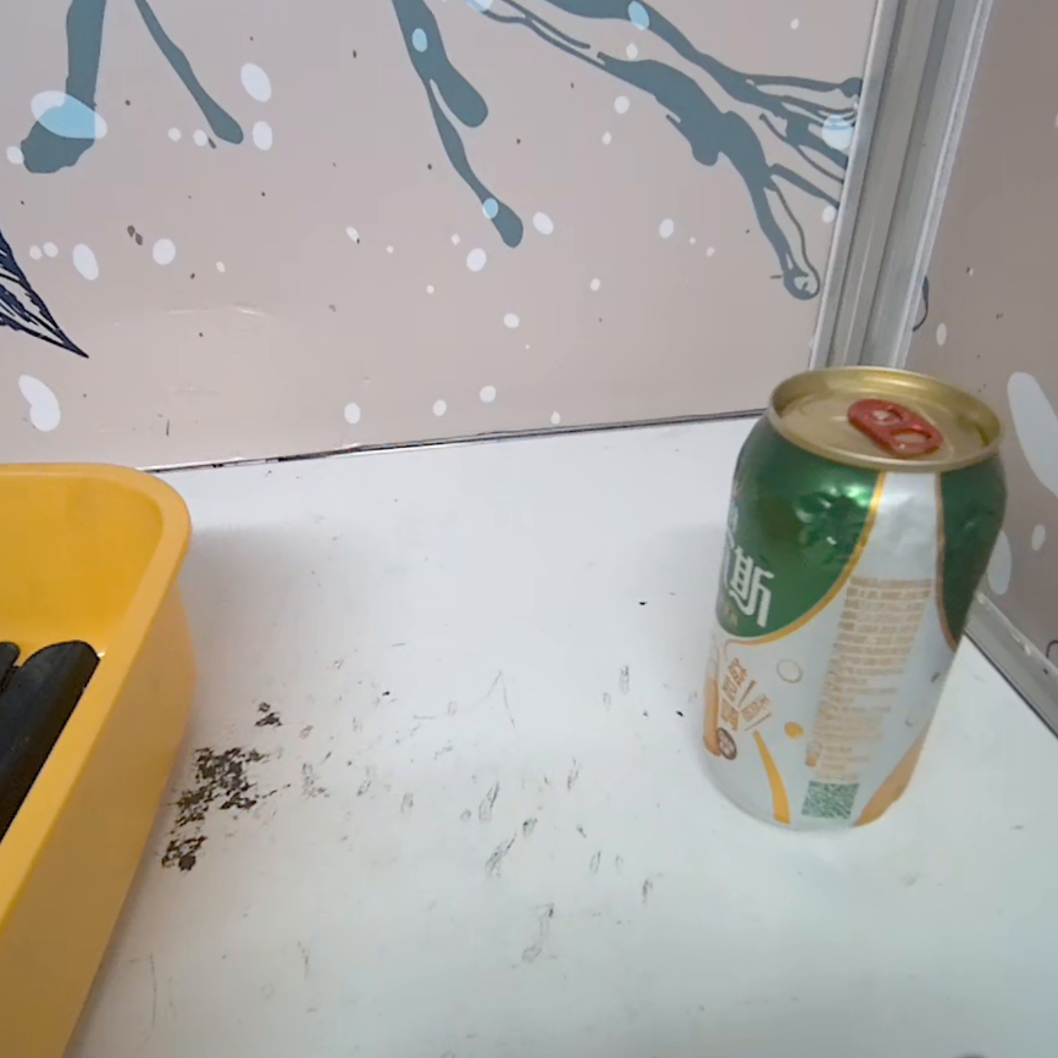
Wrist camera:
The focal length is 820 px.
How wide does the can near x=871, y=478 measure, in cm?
About 5.9 cm.
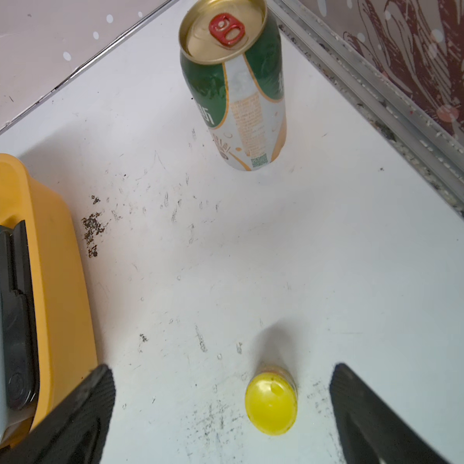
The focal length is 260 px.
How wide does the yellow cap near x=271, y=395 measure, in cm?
About 3.2 cm.
